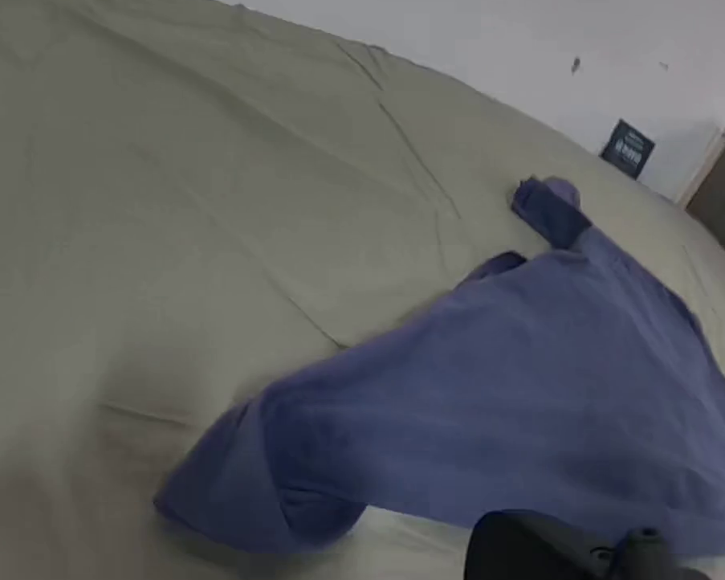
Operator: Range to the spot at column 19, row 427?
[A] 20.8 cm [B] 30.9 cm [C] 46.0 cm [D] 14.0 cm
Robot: [D]
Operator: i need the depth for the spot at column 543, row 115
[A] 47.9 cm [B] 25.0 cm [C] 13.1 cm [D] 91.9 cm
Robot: [D]
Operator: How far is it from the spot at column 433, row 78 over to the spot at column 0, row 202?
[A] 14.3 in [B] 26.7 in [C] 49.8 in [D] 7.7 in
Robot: [B]
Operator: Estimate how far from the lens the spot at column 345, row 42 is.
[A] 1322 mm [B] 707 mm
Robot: [B]
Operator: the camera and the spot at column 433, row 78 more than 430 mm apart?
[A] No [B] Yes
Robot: [B]
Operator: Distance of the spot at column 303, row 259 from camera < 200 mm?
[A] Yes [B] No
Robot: [B]
